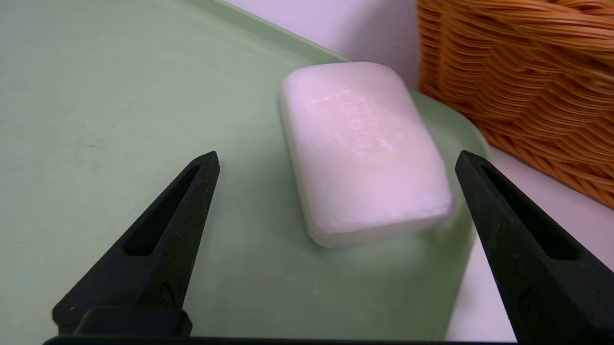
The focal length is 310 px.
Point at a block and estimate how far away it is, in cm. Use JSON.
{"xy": [360, 149], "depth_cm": 12.6}
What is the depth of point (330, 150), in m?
0.12
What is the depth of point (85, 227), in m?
0.13
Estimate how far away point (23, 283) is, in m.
0.11
